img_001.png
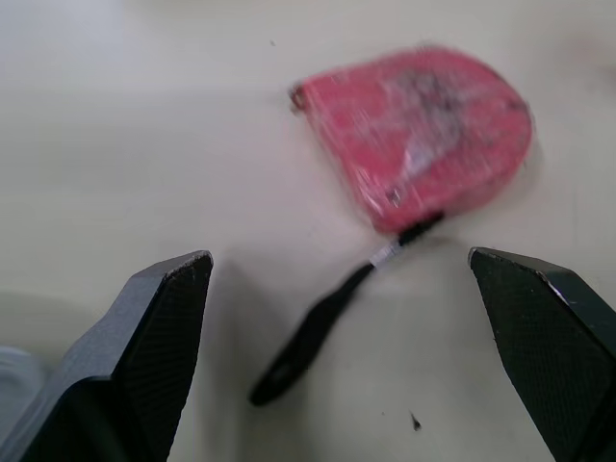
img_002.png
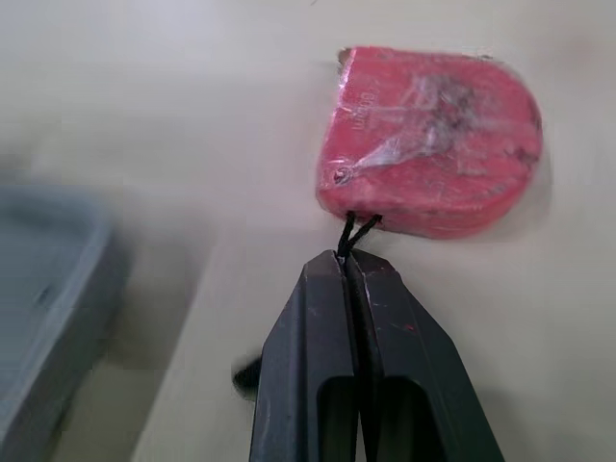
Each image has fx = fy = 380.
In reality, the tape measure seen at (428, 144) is 53 millimetres wide.
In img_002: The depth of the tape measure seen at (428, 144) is 94 millimetres.
